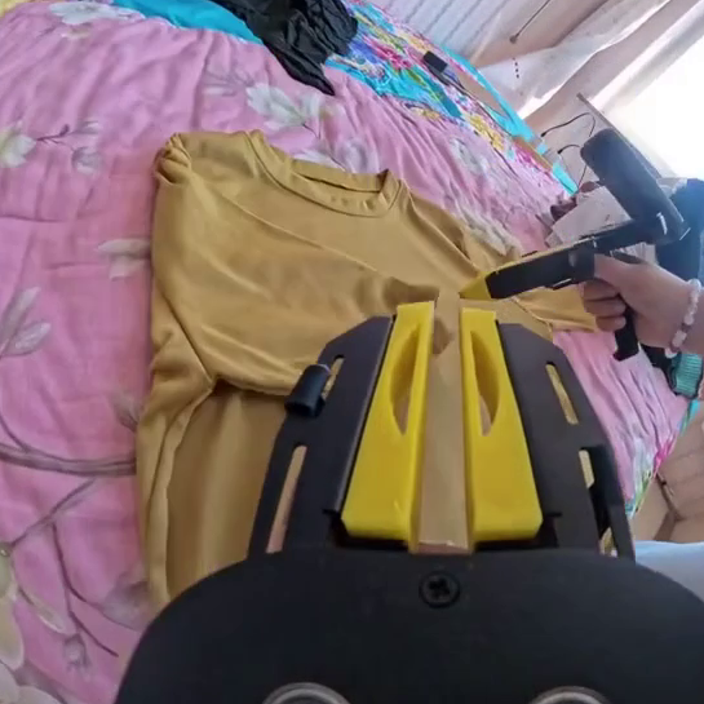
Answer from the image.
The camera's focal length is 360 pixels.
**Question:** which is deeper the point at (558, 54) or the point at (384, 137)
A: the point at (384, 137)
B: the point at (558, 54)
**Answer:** B

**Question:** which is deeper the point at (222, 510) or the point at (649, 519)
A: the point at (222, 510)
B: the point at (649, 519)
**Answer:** B

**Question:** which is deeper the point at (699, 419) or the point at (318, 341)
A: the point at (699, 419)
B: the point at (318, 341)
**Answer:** A

